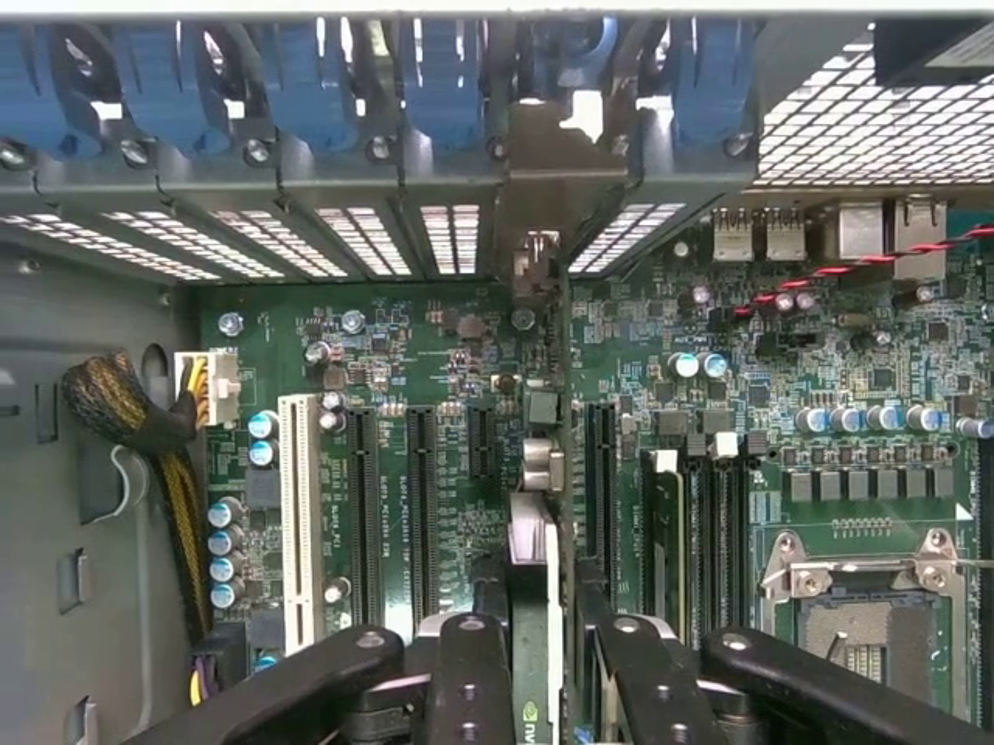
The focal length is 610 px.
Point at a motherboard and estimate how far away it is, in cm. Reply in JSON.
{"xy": [774, 430], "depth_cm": 21.6}
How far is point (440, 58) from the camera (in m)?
0.087
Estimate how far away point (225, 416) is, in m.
0.196
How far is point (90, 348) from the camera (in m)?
0.159
